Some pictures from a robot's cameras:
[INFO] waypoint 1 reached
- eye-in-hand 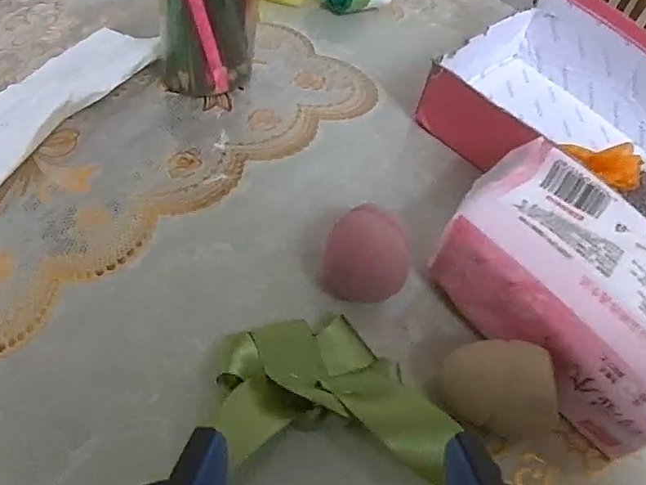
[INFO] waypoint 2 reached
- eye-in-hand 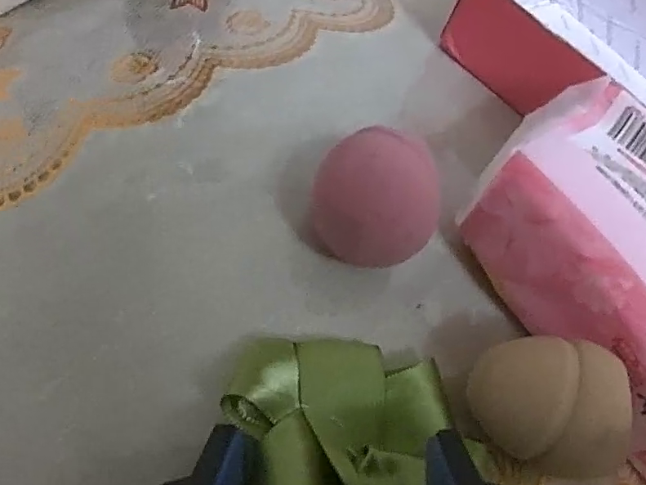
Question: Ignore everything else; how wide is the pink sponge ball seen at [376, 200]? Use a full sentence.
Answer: To fit around the pink sponge ball seen at [376, 200], the fingers should spread 0.037 metres.

